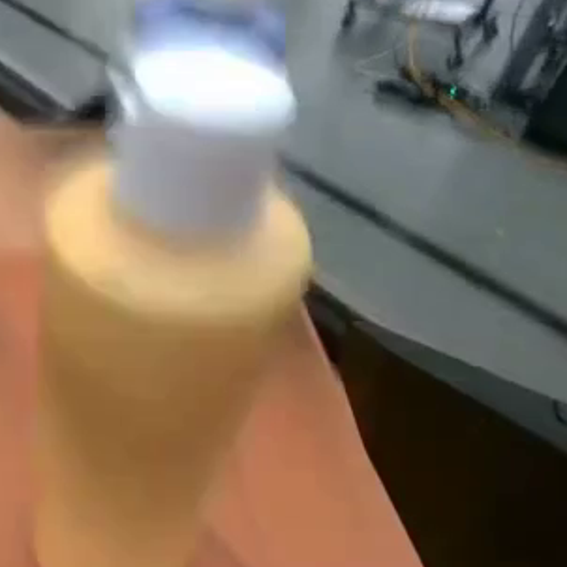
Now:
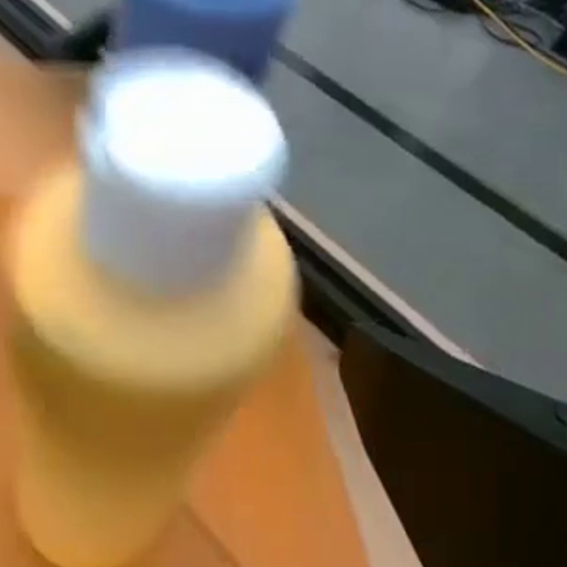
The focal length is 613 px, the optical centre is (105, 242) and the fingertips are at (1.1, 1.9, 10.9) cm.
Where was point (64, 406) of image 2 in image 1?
[95, 380]
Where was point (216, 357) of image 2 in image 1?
[242, 297]
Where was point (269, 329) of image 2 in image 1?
[286, 279]
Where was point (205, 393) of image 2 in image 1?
[238, 325]
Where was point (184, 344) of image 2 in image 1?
[216, 280]
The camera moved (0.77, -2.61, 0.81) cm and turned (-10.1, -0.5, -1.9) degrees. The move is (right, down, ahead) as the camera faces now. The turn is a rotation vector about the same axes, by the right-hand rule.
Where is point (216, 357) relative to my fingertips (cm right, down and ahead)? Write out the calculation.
In image 1: (242, 297)
Lens distortion: small
Corrected for the turn = (242, 297) rotated by (10.1, 0.5, 1.9) degrees = (247, 193)
Parallax in y = 193 − 357 = -164 px
Pixels from centre = 193 − 242 = -49 px
Depth = (focal length × move down − pixels from centre × move ahead) ÷ parallax = (613 × (-2.61) − (-49) × 0.81) ÷ (-164) = (-1599.93 − (-39.69)) ÷ (-164) = -1560.24 ÷ (-164) = 9.5 cm
Right of the camera = (x − centre x) × depth ÷ focal length = (216 − 105) × 9.5 ÷ 613 = 1.7 cm
Down from the camera = (y − centre y) × depth ÷ focal length = (357 − 242) × 9.5 ÷ 613 = 1.8 cm
Offset = (right, down, depth) − fingertips = (1.7, 1.8, 9.5) − (1.1, 1.9, 10.9) = (0.6, -0.1, -1.4) cm
Between the fingers? yes
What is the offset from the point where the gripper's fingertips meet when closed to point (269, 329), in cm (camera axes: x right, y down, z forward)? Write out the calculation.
In image 1: (286, 279)
Lens distortion: small
Corrected for the turn = (286, 279) rotated by (10.1, 0.5, 1.9) degrees = (293, 177)
Parallax in y = 177 − 329 = -152 px
Pixels from centre = 177 − 242 = -65 px
Depth = (focal length × move down − pixels from centre × move ahead) ÷ parallax = (613 × (-2.61) − (-65) × 0.81) ÷ (-152) = (-1599.93 − (-52.65)) ÷ (-152) = -1547.28 ÷ (-152) = 10.2 cm
Right of the camera = (x − centre x) × depth ÷ focal length = (269 − 105) × 10.2 ÷ 613 = 2.7 cm
Down from the camera = (y − centre y) × depth ÷ focal length = (329 − 242) × 10.2 ÷ 613 = 1.4 cm
Offset = (right, down, depth) − fingertips = (2.7, 1.4, 10.2) − (1.1, 1.9, 10.9) = (1.6, -0.5, -0.7) cm
Between the fingers? yes
